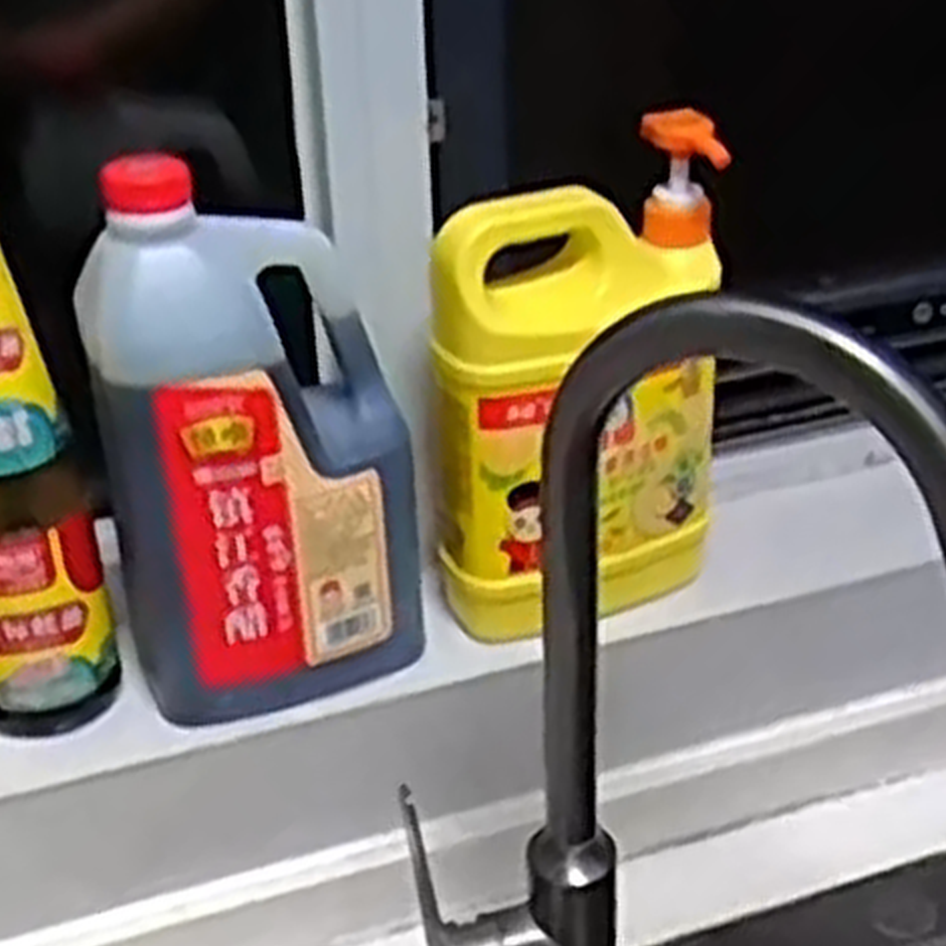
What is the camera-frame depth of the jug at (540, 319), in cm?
76.2
